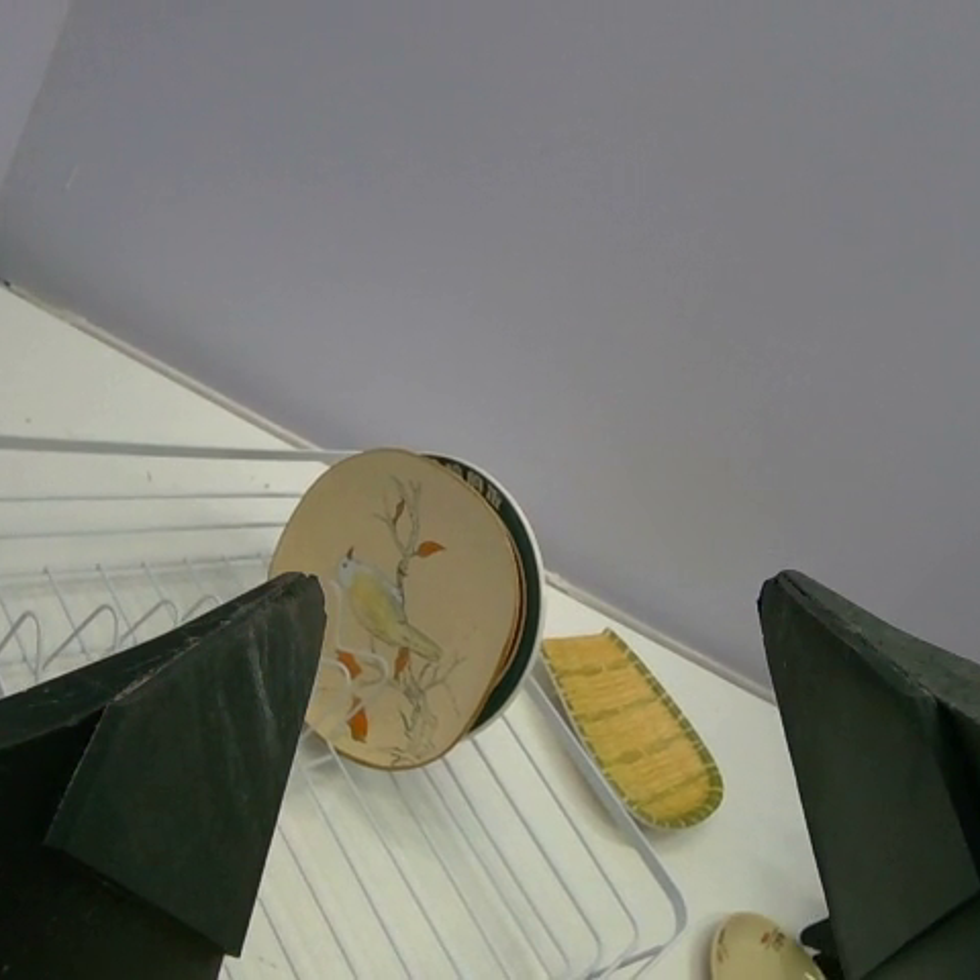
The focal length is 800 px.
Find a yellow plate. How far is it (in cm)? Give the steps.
Location: (629, 725)
Edges: (569, 637), (698, 824)
Size in the image = √((698 − 569)² + (824 − 637)²) = 227 px
True size ≈ 20.6 cm
Depth = focal length × true size / size in the image = 800 × 20.6 / 227 = 72.6 cm
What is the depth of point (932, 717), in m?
0.083
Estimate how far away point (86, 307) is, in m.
0.702
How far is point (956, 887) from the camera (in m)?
0.078
